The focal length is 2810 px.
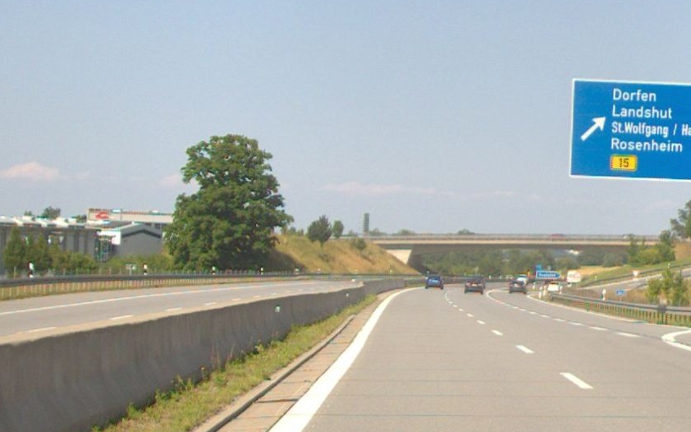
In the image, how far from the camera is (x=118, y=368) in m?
26.3

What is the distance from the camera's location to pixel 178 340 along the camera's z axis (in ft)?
105

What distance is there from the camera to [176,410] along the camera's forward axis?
92.1 feet

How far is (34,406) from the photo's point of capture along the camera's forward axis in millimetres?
20947

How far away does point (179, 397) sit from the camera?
29834 millimetres

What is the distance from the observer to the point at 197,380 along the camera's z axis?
3249 cm

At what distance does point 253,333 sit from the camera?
1740 inches

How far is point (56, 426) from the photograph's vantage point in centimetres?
2142

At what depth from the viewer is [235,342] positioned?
40.1 meters
